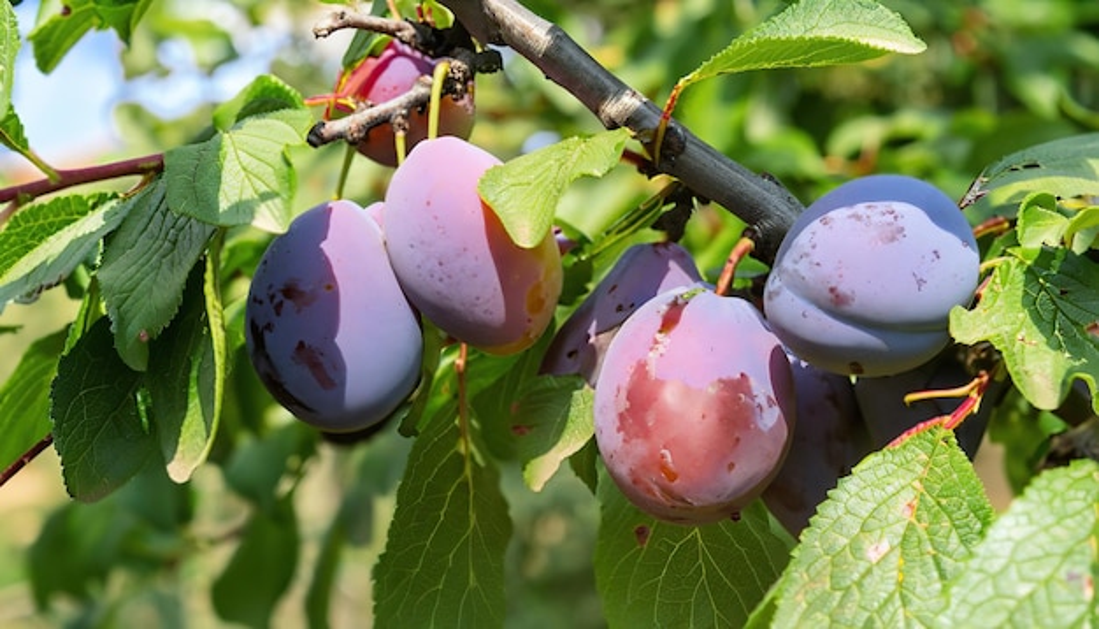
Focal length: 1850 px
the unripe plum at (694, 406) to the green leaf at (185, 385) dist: 4 in
